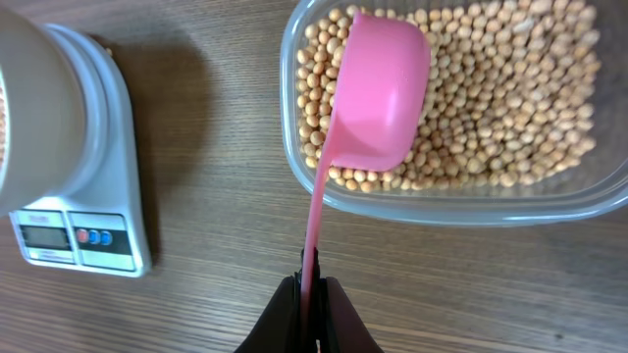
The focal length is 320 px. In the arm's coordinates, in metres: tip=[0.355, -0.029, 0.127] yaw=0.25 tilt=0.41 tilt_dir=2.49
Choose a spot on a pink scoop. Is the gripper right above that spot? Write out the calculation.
Pink scoop: pixel (385, 68)
Where the gripper would land: (310, 292)
Gap right in the image ≈ 0.018 m
Gap up in the image ≈ 0.074 m
Image right, in the arm's axes = (cos(yaw), sin(yaw)) = (cos(0.25), sin(0.25)) = (0.969, 0.247)
Image up, in the arm's axes = (-sin(yaw), cos(yaw)) = (-0.247, 0.969)
Move = gap right × image right + gap up × image up = 0.018 × (0.969, 0.247) + 0.074 × (-0.247, 0.969) = (-0.001, 0.076) m
New position = tip + move = (0.355, -0.029) + (-0.001, 0.076) = (0.354, 0.047) m
Distance to move = √((-0.001)² + 0.076²) = 0.076 m
Lined up (within 0.02 m)? 0.076 ≥ 0.02, so no
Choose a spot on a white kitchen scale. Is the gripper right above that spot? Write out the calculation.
White kitchen scale: pixel (79, 226)
Where the gripper would land: (310, 292)
Gap right in the image ≈ -0.252 m
Gap up in the image ≈ -0.034 m, ignoring height (the point only appears above the landing spot because of the viewpoint)
Image right, in the arm's axes = (cos(yaw), sin(yaw)) = (cos(0.25), sin(0.25)) = (0.969, 0.247)
Image up, in the arm's axes = (-sin(yaw), cos(yaw)) = (-0.247, 0.969)
Move = gap right × image right + gap up × image up = -0.252 × (0.969, 0.247) + (-0.034) × (-0.247, 0.969) = (-0.236, -0.095) m
New position = tip + move = (0.355, -0.029) + (-0.236, -0.095) = (0.119, -0.124) m
Distance to move = √((-0.236)² + (-0.095)²) = 0.254 m
Lined up (within 0.02 m)? 0.254 ≥ 0.02, so no
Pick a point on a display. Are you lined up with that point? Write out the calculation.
Display: pixel (40, 236)
Where the gripper would land: (310, 292)
Gap right in the image ≈ -0.308 m
Gap up in the image ≈ -0.048 m, ignoring height (the point only appears above the landing spot because of the viewpoint)
Image right, in the arm's axes = (cos(yaw), sin(yaw)) = (cos(0.25), sin(0.25)) = (0.969, 0.247)
Image up, in the arm's axes = (-sin(yaw), cos(yaw)) = (-0.247, 0.969)
Move = gap right × image right + gap up × image up = -0.308 × (0.969, 0.247) + (-0.048) × (-0.247, 0.969) = (-0.287, -0.123) m
New position = tip + move = (0.355, -0.029) + (-0.287, -0.123) = (0.068, -0.152) m
Distance to move = √((-0.287)² + (-0.123)²) = 0.312 m
Lined up (within 0.02 m)? 0.312 ≥ 0.02, so no
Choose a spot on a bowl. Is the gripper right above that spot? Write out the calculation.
Bowl: pixel (585, 191)
Where the gripper would land: (310, 292)
Gap right in the image ≈ 0.100 m
Gap up in the image ≈ 0.025 m
Image right, in the arm's axes = (cos(yaw), sin(yaw)) = (cos(0.25), sin(0.25)) = (0.969, 0.247)
Image up, in the arm's axes = (-sin(yaw), cos(yaw)) = (-0.247, 0.969)
Move = gap right × image right + gap up × image up = 0.100 × (0.969, 0.247) + 0.025 × (-0.247, 0.969) = (0.091, 0.049) m
New position = tip + move = (0.355, -0.029) + (0.091, 0.049) = (0.446, 0.020) m
Distance to move = √(0.091² + 0.049²) = 0.103 m
Lined up (within 0.02 m)? 0.103 ≥ 0.02, so no
